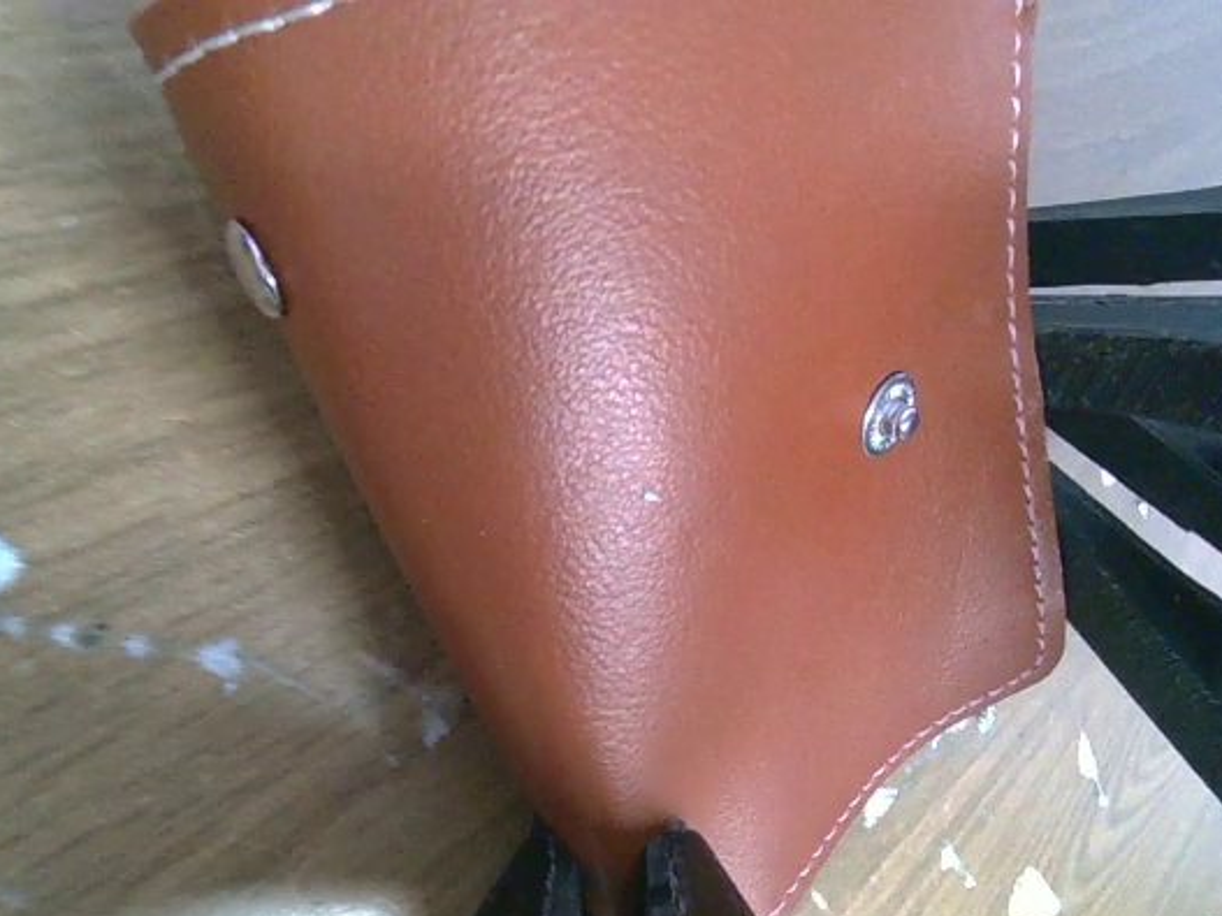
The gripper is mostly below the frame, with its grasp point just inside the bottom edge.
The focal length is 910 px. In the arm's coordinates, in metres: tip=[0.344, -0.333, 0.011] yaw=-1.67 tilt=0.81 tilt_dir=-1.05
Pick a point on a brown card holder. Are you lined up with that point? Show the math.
Brown card holder: pixel (611, 265)
Spot straight below the gripper: (611, 892)
Offset right in the image ≈ -0.017 m
Offset up in the image ≈ 0.058 m
Image right, in the arm's axes = (cos(yaw), sin(yaw)) = (cos(-1.67), sin(-1.67)) = (-0.099, -0.995)
Image up, in the arm's axes = (-sin(yaw), cos(yaw)) = (0.995, -0.099)
Move = offset right × image right + offset up × image up = -0.017 × (-0.099, -0.995) + 0.058 × (0.995, -0.099) = (0.059, 0.011) m
Target = tip + move = (0.344, -0.333) + (0.059, 0.011) = (0.403, -0.322) m
Length of the move = √(0.059² + 0.011²) = 0.060 m
Lined up (within 0.02 m)? 0.060 ≥ 0.02, so no
